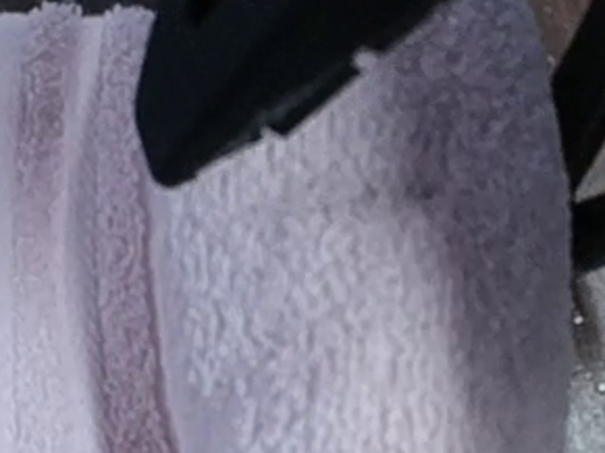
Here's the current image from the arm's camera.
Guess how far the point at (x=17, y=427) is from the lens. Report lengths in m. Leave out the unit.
0.111

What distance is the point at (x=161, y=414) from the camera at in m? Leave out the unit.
0.114

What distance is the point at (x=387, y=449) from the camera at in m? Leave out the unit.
0.061

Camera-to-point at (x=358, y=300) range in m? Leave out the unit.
0.067

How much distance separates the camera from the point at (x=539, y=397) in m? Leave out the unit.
0.070

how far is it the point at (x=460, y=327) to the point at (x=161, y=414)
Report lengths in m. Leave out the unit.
0.065

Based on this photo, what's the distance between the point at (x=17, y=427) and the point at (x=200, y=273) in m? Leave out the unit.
0.061

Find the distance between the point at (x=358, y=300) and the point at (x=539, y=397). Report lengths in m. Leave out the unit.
0.023

